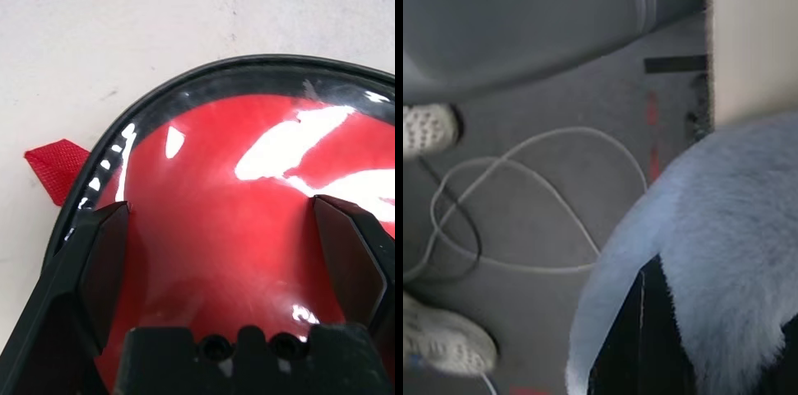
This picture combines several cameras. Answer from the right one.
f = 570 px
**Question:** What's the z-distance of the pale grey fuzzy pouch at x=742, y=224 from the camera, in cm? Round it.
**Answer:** The camera is separated from the pale grey fuzzy pouch at x=742, y=224 by 10cm.

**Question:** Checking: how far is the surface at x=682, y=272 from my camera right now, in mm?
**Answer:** Looking through the camera, the surface at x=682, y=272 is about 100mm away.

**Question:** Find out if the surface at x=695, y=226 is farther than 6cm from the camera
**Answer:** Yes.

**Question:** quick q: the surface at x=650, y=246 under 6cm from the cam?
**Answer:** No.

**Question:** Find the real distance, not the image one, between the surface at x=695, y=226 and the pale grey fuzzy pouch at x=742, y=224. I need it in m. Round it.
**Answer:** From the surface at x=695, y=226 to the pale grey fuzzy pouch at x=742, y=224 it is 0.01m.

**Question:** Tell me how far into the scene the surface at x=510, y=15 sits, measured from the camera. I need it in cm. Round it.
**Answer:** The range from the camera to the surface at x=510, y=15 is 26cm.

